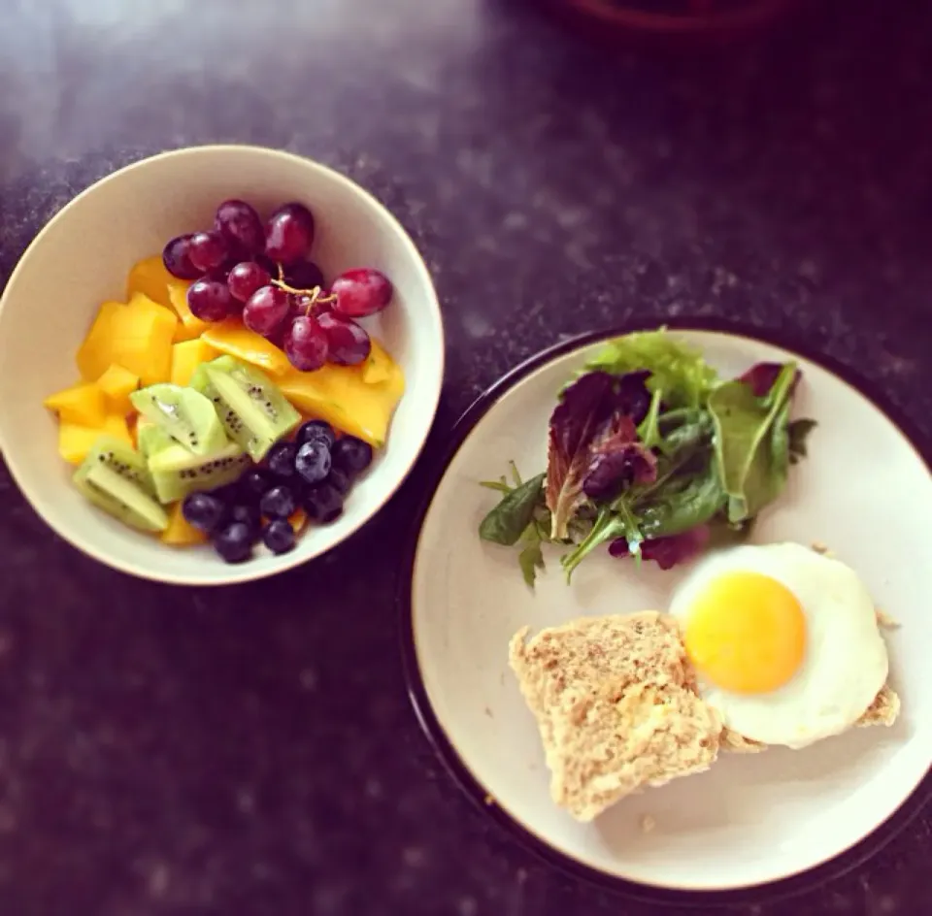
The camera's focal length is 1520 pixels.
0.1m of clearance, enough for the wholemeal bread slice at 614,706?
Yes
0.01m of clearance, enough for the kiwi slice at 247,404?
No
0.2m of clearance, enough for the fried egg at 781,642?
Yes
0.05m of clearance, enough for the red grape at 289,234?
Yes
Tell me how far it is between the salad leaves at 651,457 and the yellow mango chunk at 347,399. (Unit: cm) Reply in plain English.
As the crow flies, the salad leaves at 651,457 to the yellow mango chunk at 347,399 is 13.2cm.
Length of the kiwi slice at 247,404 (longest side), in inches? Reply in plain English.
The longest visible dimension of the kiwi slice at 247,404 is 1.7in.
